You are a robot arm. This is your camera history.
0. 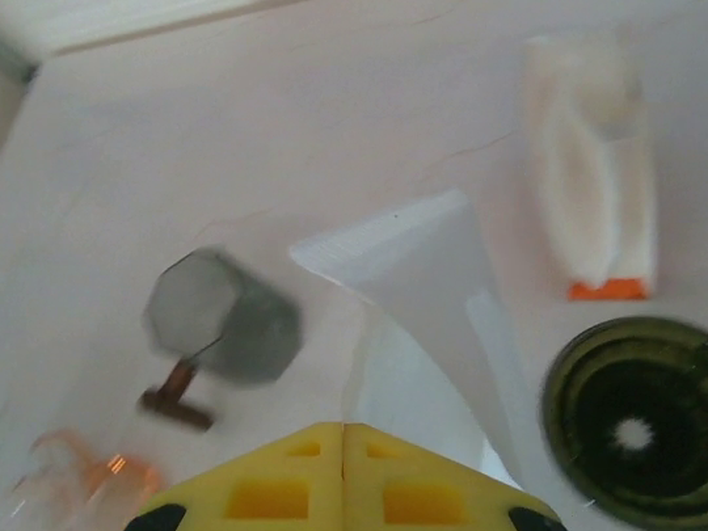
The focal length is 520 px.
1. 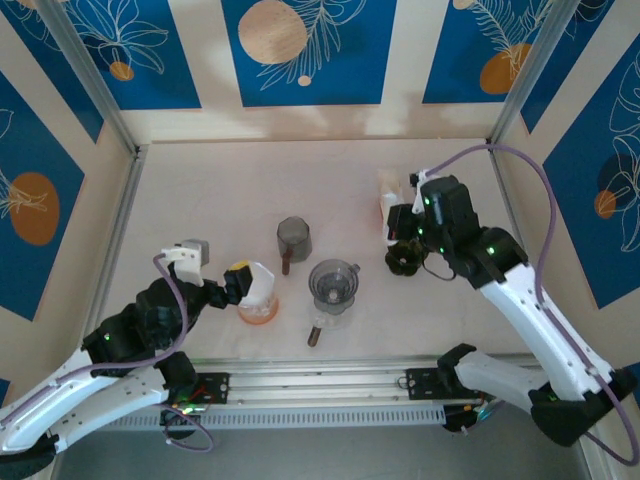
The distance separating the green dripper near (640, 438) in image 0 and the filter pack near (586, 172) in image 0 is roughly 17 centimeters.
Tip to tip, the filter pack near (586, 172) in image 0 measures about 17 centimeters.
